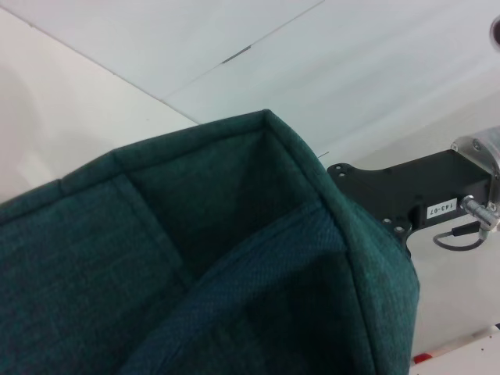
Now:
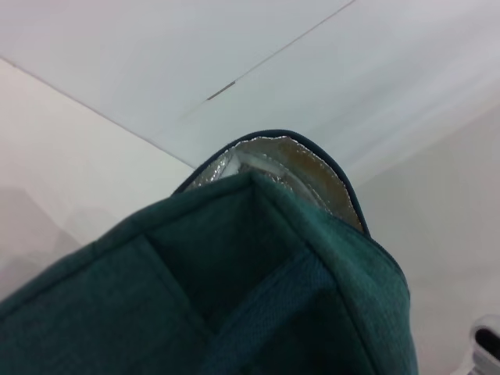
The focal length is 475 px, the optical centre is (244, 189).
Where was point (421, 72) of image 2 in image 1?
[446, 47]
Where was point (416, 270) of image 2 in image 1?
[422, 242]
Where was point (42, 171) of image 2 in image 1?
[58, 140]
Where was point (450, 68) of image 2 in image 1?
[477, 45]
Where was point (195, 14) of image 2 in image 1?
out of view
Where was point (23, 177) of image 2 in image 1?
[39, 147]
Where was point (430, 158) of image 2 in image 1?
[449, 132]
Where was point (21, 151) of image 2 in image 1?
[38, 121]
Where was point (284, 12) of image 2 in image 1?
out of view
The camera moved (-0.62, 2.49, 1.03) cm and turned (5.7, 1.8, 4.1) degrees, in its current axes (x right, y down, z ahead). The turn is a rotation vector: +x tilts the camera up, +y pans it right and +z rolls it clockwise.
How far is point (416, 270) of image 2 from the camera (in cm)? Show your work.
Same point in image 1: (422, 242)
Lens distortion: small
Without the rotation = (422, 242) rotated by (-5.7, -1.8, -4.1) degrees = (413, 277)
Disparity in y = 277 - 270 = 7 px, too small to triangulate
Depth by eye ≈ 151.0 cm
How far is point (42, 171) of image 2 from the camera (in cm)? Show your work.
Same point in image 1: (58, 140)
Lens distortion: small
Without the rotation = (58, 140) rotated by (-5.7, -1.8, -4.1) degrees = (40, 201)
Disparity in y = 201 - 171 = 30 px
Pixels from centre = 201 - 189 = 12 px
Depth = (focal length * move down - pixels from centre * move ahead) / disparity = (475 * 2.49 - 12 * 1.03) / 30 = (1182.75 - 12.36) / 30 = 1170.39 / 30 = 39.0 cm
